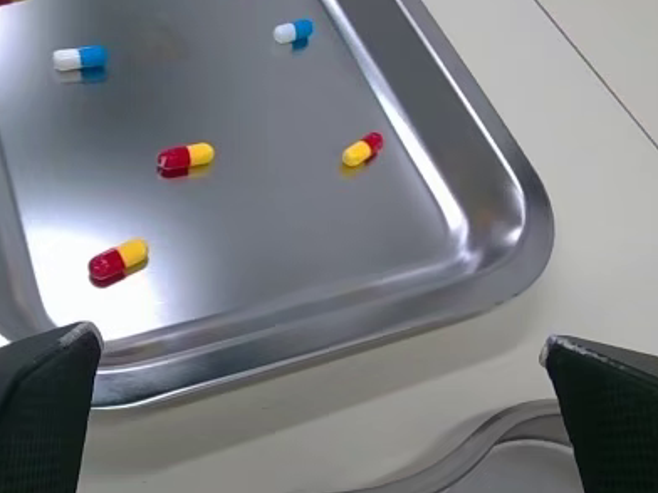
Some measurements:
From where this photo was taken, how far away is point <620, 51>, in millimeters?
It's about 369 mm away.
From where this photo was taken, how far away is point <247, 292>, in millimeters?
216 mm.
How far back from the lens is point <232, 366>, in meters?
Point <232, 366> sits about 0.173 m away.
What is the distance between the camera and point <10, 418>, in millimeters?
The camera is 66 mm from point <10, 418>.
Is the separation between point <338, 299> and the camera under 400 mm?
Yes.
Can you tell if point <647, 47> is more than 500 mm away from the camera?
No.
